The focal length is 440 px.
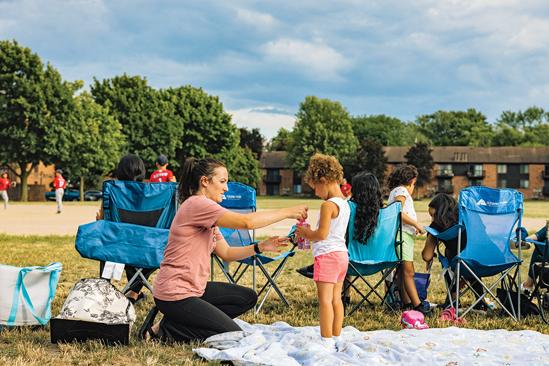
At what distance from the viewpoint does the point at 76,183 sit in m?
41.0

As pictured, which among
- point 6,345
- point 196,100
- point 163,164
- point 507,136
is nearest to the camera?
point 6,345

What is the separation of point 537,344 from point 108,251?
3.53m

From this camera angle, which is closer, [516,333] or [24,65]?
[516,333]

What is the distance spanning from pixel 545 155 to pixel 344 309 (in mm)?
65103

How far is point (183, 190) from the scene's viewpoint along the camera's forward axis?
3371 millimetres

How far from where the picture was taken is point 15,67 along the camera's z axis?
27531 millimetres

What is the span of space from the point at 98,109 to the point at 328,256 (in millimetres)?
31343

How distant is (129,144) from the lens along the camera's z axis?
111ft

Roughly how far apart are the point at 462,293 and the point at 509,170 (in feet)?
204

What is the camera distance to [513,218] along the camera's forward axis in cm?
442

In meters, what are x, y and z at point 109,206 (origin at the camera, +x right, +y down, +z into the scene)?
(-1.61, 0.23, 4.32)

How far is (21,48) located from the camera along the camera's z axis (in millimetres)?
27453

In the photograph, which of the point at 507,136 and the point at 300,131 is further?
the point at 507,136

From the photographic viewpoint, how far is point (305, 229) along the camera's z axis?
333 cm

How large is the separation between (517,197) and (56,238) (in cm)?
848

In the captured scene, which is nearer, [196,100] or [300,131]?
[196,100]

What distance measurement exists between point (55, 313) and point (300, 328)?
232cm

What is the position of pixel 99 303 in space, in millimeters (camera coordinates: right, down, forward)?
(-1322, 906, 3340)

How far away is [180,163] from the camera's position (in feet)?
116

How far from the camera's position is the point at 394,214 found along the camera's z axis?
13.8 feet

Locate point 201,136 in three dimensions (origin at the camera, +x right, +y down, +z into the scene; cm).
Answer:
(-592, -377, 3578)

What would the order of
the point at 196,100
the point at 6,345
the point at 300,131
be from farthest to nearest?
the point at 300,131
the point at 196,100
the point at 6,345
